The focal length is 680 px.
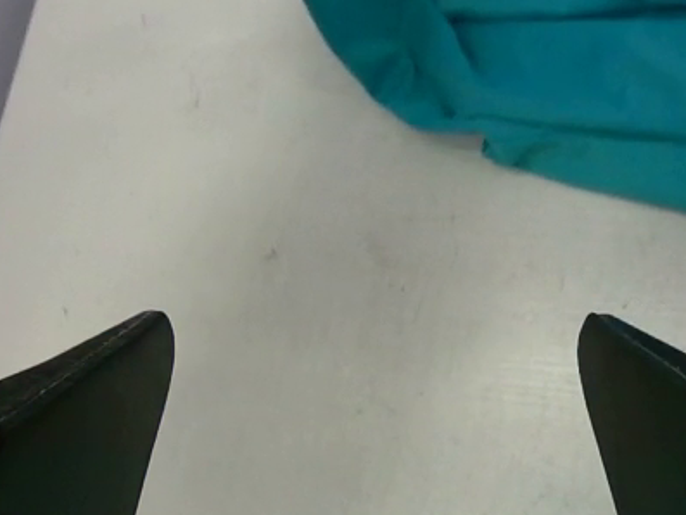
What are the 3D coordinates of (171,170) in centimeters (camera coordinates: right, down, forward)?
(-14.4, -7.4, 57.8)

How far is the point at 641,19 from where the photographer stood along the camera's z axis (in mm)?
386

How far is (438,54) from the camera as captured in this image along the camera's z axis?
1.429 feet

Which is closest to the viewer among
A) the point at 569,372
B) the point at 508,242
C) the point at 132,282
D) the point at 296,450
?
the point at 569,372

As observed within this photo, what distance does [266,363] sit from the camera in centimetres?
47.0

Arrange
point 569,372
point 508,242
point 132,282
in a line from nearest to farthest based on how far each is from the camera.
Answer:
point 569,372, point 508,242, point 132,282

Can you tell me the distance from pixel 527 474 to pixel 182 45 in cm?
47.0

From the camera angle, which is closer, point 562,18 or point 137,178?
point 562,18

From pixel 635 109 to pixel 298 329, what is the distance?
25.2 cm

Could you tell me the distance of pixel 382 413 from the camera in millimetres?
413

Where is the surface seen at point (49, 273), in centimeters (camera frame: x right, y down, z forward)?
(-26.7, 1.5, 63.1)

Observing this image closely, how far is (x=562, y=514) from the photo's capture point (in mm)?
345

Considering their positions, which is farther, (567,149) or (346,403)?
(346,403)

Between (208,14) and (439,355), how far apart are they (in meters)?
0.388

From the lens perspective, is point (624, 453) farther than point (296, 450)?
No

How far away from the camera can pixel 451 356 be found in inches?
15.68

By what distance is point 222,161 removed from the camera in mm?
548

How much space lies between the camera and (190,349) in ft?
1.677

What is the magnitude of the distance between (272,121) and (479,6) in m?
0.180

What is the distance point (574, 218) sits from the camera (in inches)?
14.92

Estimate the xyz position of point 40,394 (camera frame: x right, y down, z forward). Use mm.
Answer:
(-43, 19, 99)

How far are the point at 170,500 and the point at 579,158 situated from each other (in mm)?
357

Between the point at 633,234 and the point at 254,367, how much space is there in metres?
0.261
